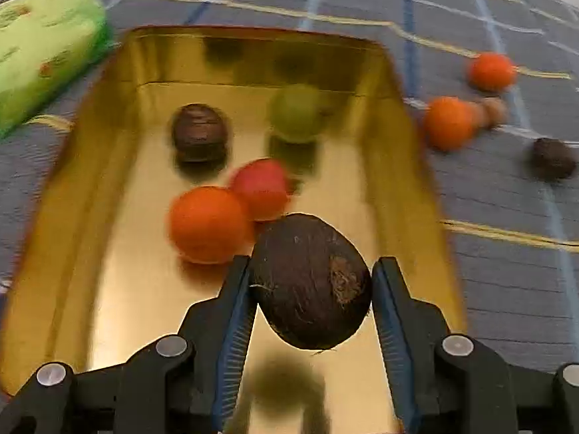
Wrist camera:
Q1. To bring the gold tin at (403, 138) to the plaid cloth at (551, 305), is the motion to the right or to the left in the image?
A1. right

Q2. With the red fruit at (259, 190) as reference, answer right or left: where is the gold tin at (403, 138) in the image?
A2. right

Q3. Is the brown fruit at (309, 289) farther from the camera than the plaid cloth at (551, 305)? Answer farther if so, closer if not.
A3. closer

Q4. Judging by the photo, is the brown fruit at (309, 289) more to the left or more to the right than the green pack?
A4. right

